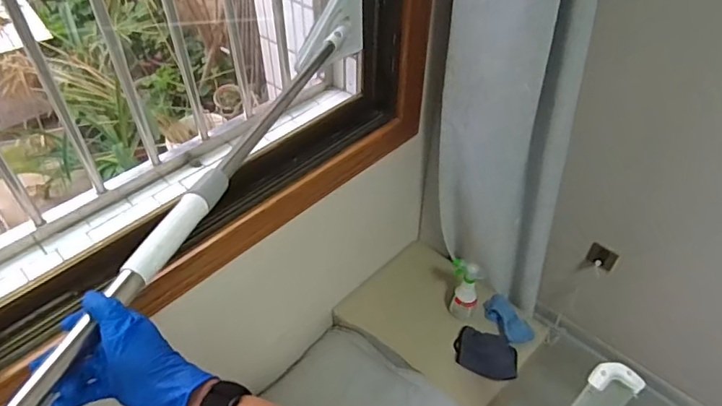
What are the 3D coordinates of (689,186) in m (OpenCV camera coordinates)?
(0.848, -0.042, 1.307)

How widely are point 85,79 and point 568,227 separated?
213.7 cm

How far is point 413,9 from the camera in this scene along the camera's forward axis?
1.050 m

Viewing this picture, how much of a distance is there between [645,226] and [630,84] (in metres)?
0.419

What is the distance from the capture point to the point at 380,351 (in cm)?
137.4

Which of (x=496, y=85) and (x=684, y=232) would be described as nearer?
(x=496, y=85)

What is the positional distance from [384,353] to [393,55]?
77.0 centimetres

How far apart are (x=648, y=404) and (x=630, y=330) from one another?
0.804ft

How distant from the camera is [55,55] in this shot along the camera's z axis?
87.44 inches

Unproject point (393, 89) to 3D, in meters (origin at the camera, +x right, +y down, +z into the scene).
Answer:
(0.076, -0.262, 1.166)

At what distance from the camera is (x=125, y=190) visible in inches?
41.93

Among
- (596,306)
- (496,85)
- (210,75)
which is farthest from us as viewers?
(210,75)

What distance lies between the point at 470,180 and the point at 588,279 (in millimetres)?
671

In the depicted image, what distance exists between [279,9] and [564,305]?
4.460ft

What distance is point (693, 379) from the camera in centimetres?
158.0

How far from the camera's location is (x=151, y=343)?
1.425 feet

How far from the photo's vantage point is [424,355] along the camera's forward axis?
161.6 cm

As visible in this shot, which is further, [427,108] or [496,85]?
[427,108]

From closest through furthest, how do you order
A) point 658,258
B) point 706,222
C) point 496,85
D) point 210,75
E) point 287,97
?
point 287,97
point 496,85
point 706,222
point 658,258
point 210,75

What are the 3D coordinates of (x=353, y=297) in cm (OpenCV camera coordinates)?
(-2.5, 30.8, 164.5)

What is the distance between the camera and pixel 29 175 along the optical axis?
91.43 inches

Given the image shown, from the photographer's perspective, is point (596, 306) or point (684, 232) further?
point (596, 306)

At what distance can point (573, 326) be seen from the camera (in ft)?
5.816
